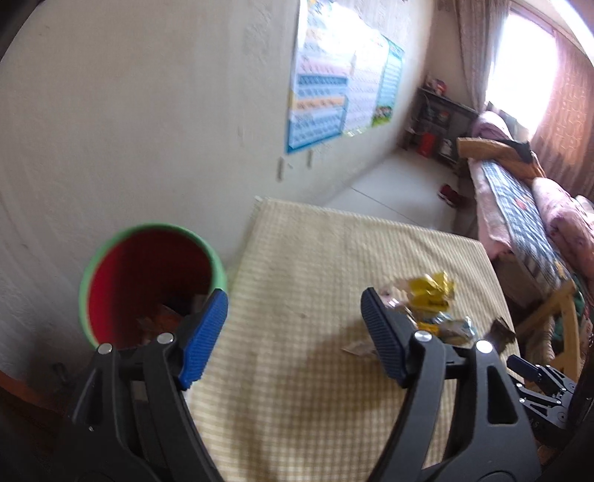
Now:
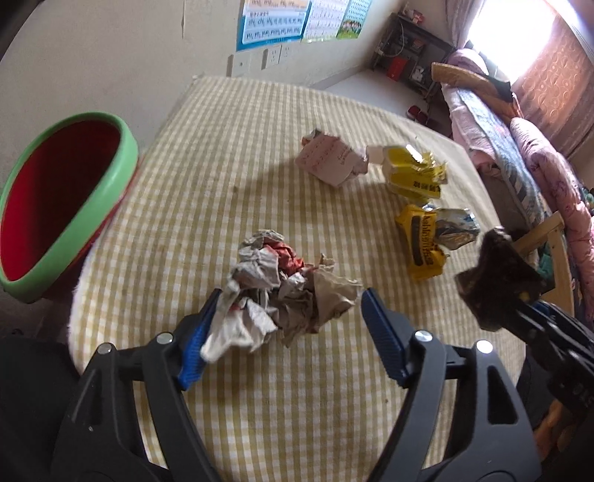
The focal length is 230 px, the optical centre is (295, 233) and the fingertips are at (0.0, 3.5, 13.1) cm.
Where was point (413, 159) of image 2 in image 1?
[429, 285]
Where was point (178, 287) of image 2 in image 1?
[266, 379]
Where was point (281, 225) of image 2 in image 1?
[334, 342]
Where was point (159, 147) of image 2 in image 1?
[243, 274]
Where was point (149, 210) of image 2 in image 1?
[242, 326]
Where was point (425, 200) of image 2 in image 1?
[437, 313]
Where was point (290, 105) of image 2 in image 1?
[338, 235]
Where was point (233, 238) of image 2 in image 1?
[302, 350]
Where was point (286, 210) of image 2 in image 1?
[337, 331]
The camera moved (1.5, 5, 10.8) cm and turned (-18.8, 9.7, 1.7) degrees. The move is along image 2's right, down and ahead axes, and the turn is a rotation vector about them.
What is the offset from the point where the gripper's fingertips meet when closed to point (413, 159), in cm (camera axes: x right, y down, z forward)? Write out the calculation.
Match in image 1: (429, 285)
Lens distortion: too large to triangulate
Depth by eye ≈ 21.4 cm
Right of the camera ≈ 12.7 cm
Down from the camera ≈ -8.0 cm
Offset = (right, down, depth) - fingertips = (12.7, -8.0, 21.4) - (0.0, 3.5, 13.1) = (12.7, -11.5, 8.3) cm
Is that point where the fingertips would close? no
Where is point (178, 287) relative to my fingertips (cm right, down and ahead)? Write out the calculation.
Match in image 1: (266, 379)
Lens distortion: too large to triangulate
Depth by eye ≈ 14.6 cm
Right of the camera ≈ -8.5 cm
Down from the camera ≈ 3.9 cm
Offset = (right, down, depth) - fingertips = (-8.5, 3.9, 14.6) - (0.0, 3.5, 13.1) = (-8.5, 0.4, 1.5) cm
Is that point where the fingertips would close? no
